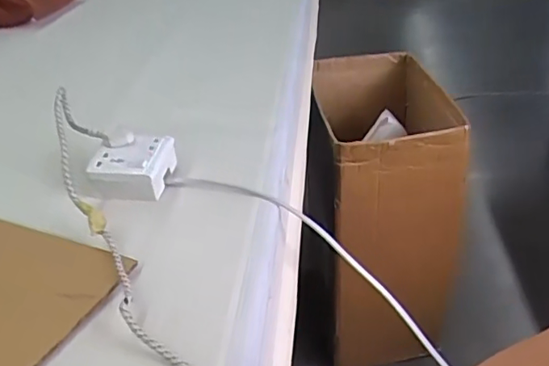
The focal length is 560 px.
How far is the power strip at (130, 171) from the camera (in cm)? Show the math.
Edges: (85, 167), (176, 167)
Real size ≈ 11.7 cm
Size in pixels = 176 − 85 = 91 px
Depth = focal length × real size / size in pixels = 560 × 11.7 / 91 = 72.0 cm
